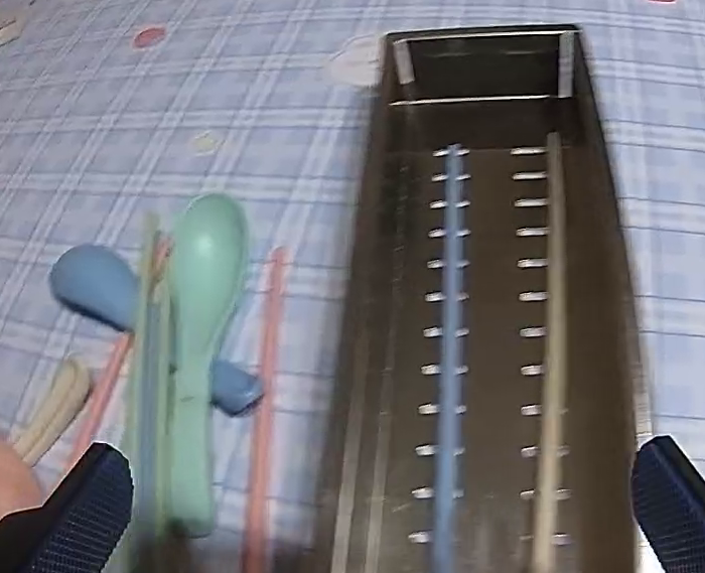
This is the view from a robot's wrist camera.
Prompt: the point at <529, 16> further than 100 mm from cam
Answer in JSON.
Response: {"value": true}

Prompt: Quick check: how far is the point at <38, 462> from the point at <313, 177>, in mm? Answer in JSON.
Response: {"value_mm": 187}

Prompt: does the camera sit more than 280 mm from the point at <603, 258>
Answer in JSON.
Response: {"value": false}

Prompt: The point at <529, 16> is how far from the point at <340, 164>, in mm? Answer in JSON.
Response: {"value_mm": 155}

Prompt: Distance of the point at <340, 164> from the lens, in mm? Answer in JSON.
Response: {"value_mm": 299}

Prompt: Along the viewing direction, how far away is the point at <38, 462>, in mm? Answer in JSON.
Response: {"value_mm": 243}

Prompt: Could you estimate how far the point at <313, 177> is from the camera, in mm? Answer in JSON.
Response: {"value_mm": 298}

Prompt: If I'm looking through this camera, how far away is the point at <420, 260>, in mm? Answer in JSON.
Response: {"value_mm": 258}

